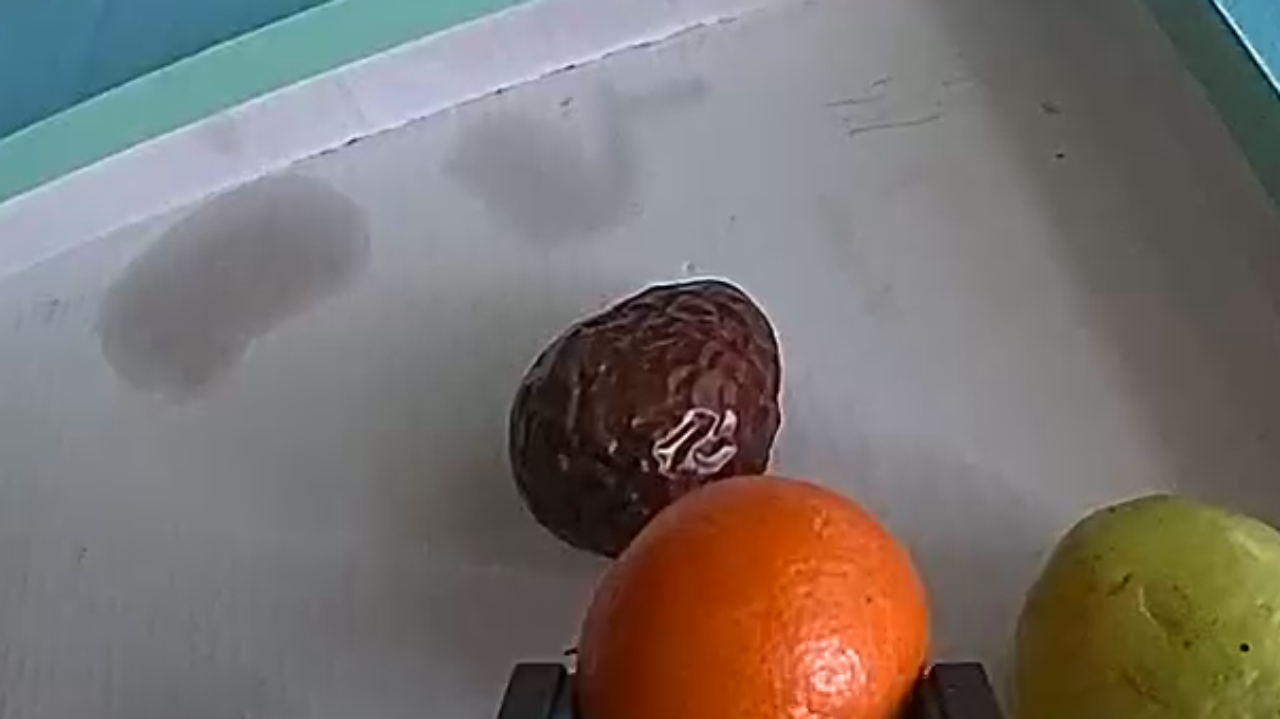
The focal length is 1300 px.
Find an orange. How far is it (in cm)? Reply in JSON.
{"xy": [758, 637], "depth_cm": 10.8}
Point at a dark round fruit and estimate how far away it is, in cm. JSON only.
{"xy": [652, 398], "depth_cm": 16.5}
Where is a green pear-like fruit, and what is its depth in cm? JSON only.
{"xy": [1192, 686], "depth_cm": 12.2}
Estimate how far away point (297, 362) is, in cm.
22.2
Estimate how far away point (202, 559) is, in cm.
20.2
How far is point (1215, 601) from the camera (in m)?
0.125
